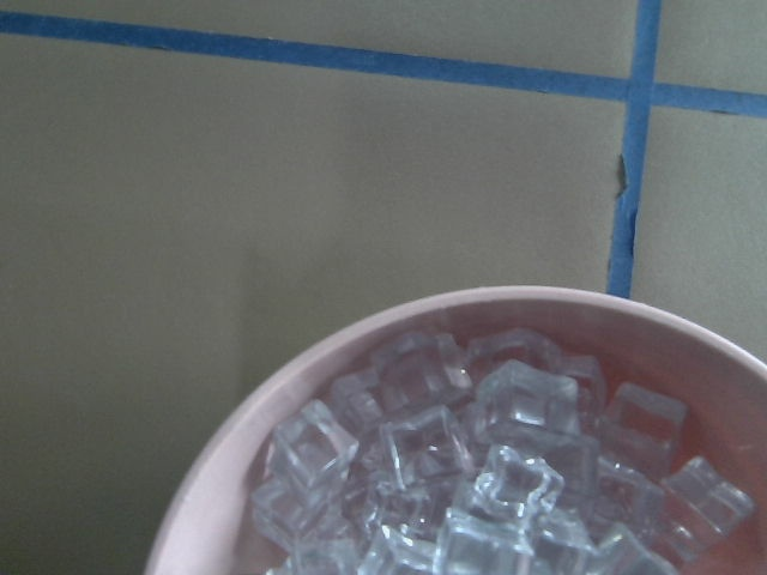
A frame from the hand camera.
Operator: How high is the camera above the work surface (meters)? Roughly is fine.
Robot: About 0.24 meters
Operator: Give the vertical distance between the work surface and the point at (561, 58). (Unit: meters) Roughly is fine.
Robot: About 0.00 meters
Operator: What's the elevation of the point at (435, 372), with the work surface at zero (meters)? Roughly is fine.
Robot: About 0.06 meters
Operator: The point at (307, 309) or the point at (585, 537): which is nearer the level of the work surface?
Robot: The point at (307, 309)
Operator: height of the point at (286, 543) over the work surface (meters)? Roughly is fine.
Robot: About 0.05 meters
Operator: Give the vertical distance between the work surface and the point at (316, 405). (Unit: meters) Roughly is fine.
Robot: About 0.05 meters
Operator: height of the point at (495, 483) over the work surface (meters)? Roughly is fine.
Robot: About 0.06 meters
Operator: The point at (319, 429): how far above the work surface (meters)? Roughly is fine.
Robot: About 0.06 meters
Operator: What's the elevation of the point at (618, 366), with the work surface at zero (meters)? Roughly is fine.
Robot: About 0.05 meters
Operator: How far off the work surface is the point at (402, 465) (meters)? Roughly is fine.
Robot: About 0.05 meters
